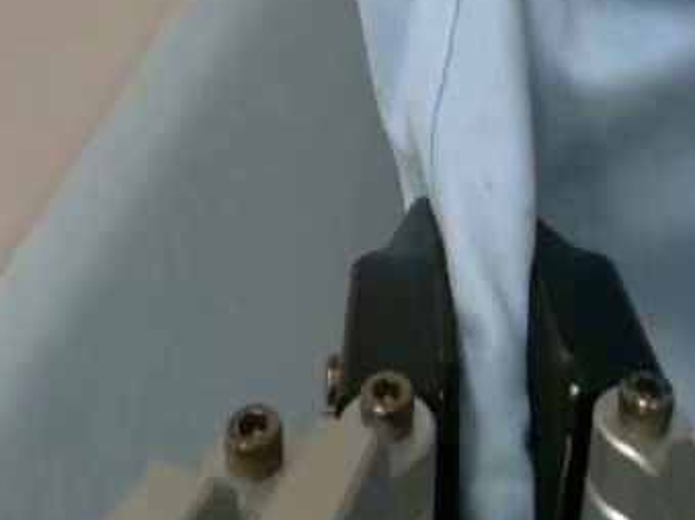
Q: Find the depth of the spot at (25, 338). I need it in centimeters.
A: 51.6 cm
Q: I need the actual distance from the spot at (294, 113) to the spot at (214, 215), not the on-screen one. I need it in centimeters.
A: 12.7 cm
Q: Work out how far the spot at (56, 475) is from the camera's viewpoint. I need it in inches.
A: 19.9 in
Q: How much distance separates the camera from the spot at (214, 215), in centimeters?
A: 61.5 cm
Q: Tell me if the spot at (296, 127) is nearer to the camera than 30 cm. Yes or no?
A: No
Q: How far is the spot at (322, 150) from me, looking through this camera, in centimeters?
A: 70.6 cm
